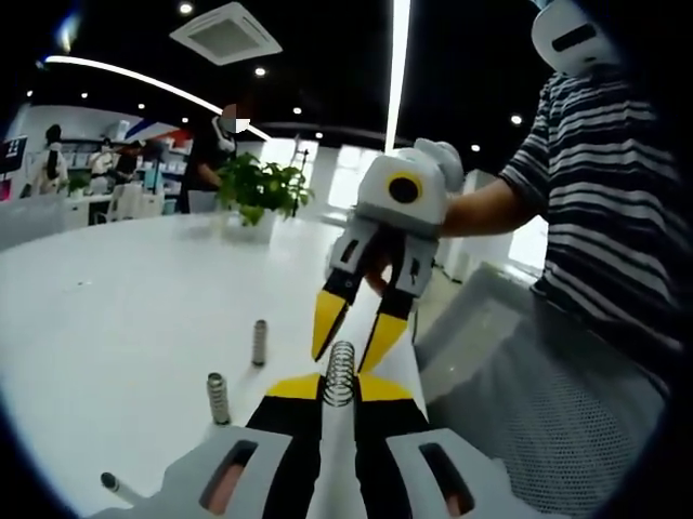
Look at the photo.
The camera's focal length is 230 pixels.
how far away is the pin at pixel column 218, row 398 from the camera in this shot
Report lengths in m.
0.132 m
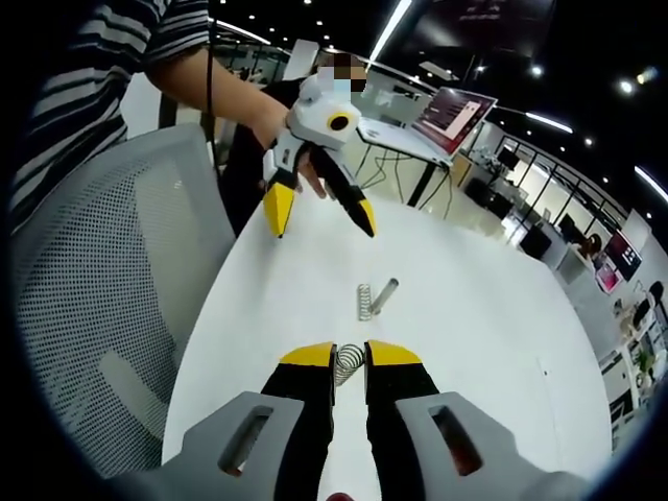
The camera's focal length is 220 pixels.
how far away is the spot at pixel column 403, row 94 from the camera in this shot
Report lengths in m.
4.139 m
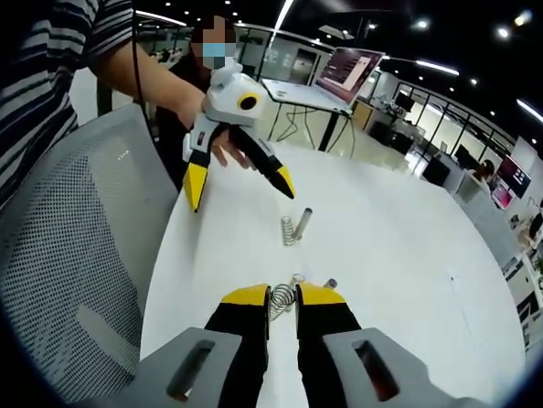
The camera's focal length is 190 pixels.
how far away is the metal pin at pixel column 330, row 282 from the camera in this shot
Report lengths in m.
0.185 m
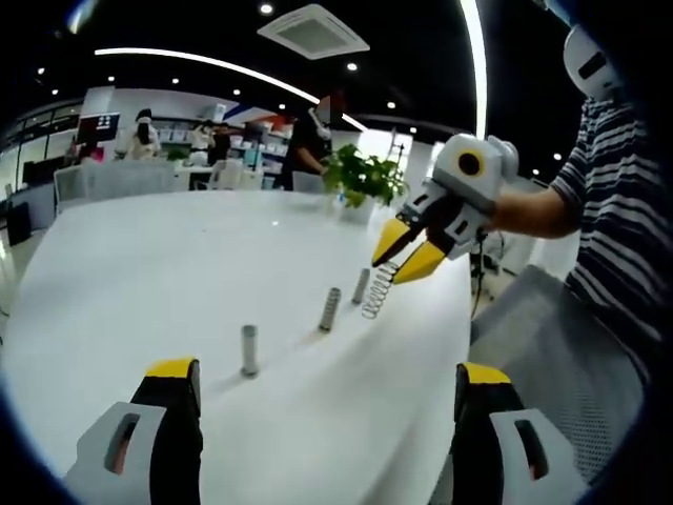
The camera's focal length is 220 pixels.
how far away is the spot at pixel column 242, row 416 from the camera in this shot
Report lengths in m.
0.137 m
